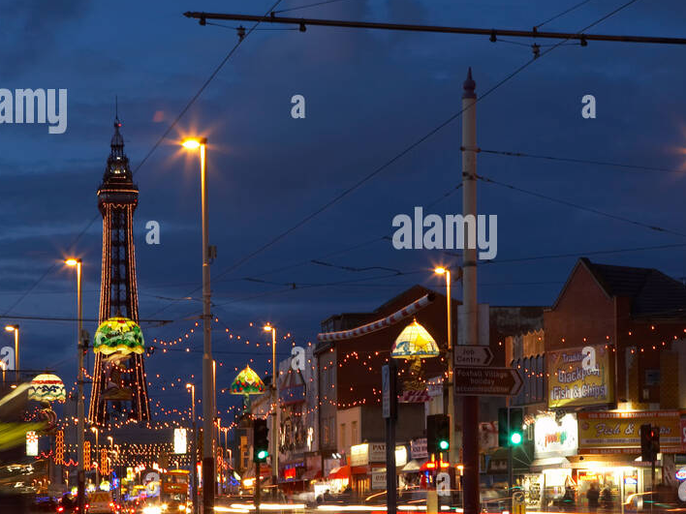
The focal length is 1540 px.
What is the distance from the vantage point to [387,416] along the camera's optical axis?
31.8 meters

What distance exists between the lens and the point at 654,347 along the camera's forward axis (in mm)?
66322

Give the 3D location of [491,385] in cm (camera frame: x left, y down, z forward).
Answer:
(-268, 232, 2754)

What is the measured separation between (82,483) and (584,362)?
2305cm

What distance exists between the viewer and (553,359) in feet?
238

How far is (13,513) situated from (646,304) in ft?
125

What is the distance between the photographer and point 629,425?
65852mm

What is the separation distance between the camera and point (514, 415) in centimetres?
4008

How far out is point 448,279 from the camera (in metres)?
57.0

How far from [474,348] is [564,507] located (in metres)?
38.9

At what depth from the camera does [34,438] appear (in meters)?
39.5

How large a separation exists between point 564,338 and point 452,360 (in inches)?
1755

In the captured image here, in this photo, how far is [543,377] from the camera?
242 feet

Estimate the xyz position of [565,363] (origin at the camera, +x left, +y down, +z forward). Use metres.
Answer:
(-10.38, 4.98, 71.22)

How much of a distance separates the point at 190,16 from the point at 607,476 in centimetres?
5138

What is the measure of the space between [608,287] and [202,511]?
92.2ft

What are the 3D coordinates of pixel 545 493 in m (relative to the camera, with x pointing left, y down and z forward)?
(-9.47, 11.10, 71.50)

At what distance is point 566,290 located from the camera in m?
71.4
